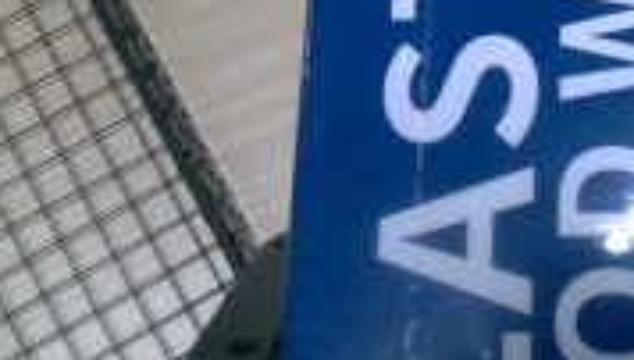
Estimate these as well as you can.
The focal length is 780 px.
- Give me the depth of the spot at (211, 301). In cm, please.
- about 26.2 centimetres
- Compared with the spot at (610, 130), is the spot at (51, 180) farther from the camera? Answer yes or no.
- yes
- Relative to the camera, is the spot at (340, 290) farther off than the spot at (137, 315)? Answer yes or no.
- no
- How far away does the spot at (482, 347) sit from the point where this was shot? In cm, please.
- about 7.0 centimetres
- Is the camera more than 4.5 centimetres away from the spot at (528, 73)? Answer yes or no.
- yes
- The spot at (211, 301) and the spot at (482, 347): distance? In cm, please.
- about 20.0 centimetres
- So how far is the spot at (610, 130) from the spot at (137, 315)? In cm, please.
- about 21.5 centimetres
